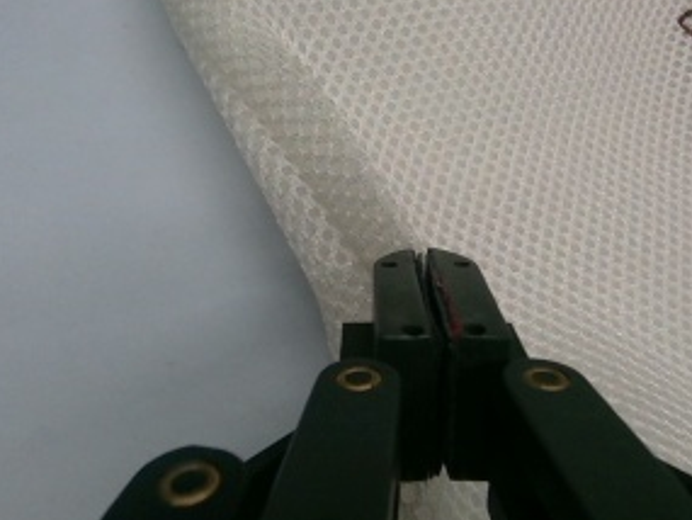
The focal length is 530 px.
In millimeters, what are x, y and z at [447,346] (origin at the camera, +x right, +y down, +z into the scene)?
(16, 13, 80)

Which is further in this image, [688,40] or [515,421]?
[688,40]

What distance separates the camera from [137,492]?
0.057m

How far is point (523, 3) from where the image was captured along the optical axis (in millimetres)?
173

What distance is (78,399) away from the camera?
0.113 m

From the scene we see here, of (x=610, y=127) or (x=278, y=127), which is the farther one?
(x=610, y=127)

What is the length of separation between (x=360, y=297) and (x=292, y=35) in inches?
3.32

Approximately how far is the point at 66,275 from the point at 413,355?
0.089 metres

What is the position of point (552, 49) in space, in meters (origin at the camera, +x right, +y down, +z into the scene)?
(0.067, -0.069, 0.169)

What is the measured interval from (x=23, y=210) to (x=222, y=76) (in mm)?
58

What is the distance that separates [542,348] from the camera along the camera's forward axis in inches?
5.15

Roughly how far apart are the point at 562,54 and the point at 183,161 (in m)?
0.124

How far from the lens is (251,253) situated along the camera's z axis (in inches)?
5.22

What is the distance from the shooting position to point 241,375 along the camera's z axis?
0.119 m

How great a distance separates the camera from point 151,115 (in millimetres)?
147

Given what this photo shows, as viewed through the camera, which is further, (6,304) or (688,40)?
(688,40)

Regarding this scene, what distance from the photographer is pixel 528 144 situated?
0.158m

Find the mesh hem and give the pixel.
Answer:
(341, 217)
